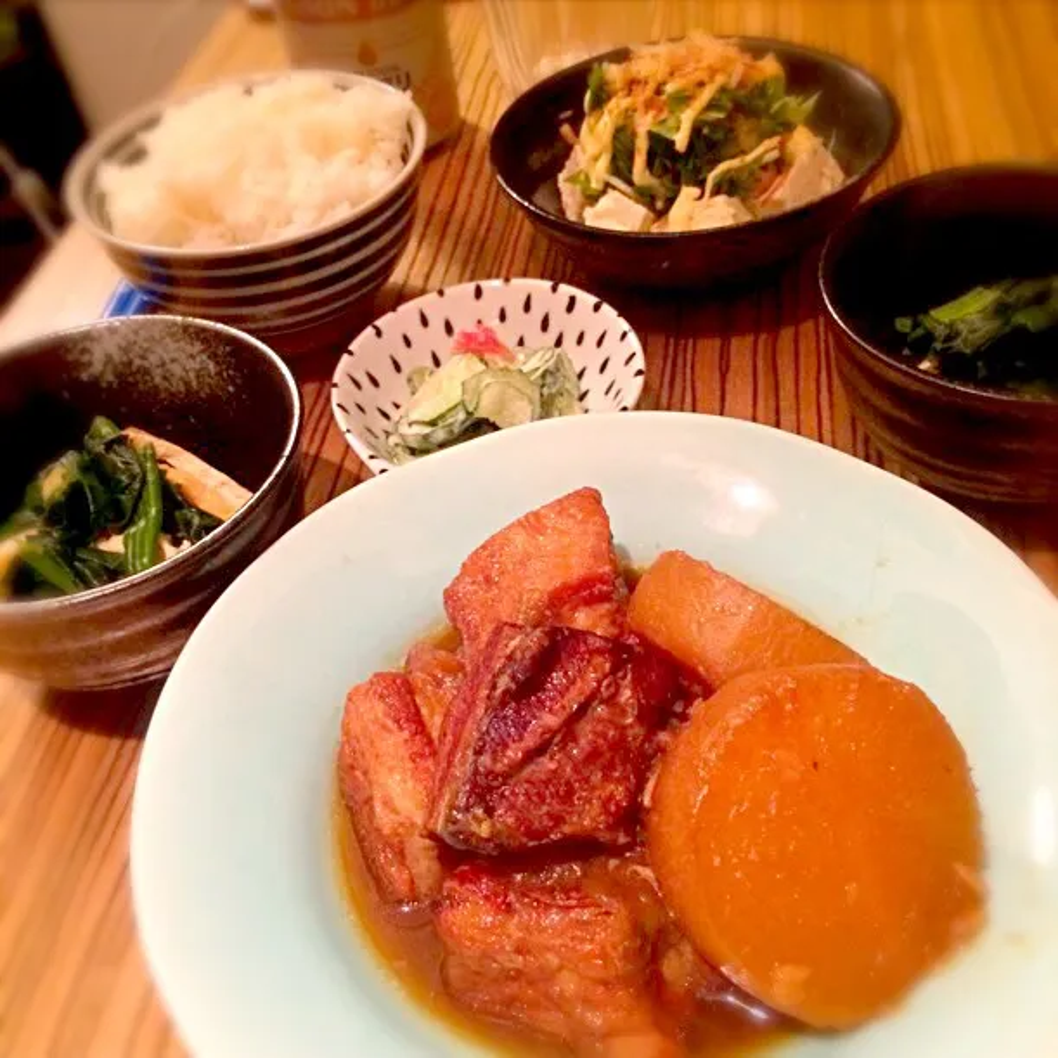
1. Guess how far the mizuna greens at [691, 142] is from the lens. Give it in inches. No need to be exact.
~21in
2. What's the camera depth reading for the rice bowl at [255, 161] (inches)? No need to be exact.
~21in
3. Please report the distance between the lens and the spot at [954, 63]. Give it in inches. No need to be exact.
~26in
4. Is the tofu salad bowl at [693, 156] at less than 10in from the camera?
nope
